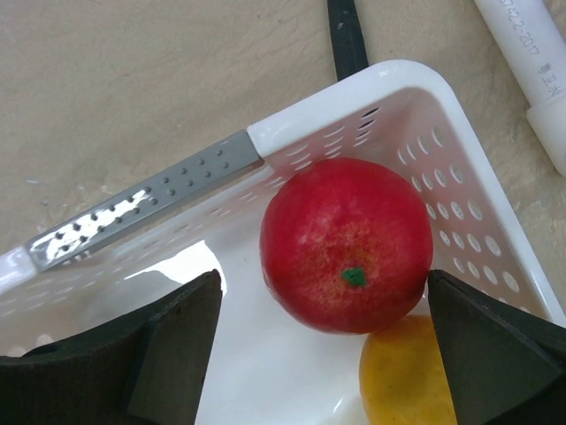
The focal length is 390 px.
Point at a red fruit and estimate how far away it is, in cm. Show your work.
Pixel: (345, 227)
Opposite edges: (346, 158), (346, 332)
Apparent span = 332 - 158 = 174 px
Physical span ≈ 6.6 cm
Distance = focal length · physical span / apparent span = 390 · 6.6 / 174 = 14.8 cm
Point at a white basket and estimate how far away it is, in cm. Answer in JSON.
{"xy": [386, 119], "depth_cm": 15.4}
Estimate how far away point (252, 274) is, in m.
0.203
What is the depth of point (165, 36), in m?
0.202
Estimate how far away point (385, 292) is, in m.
0.139
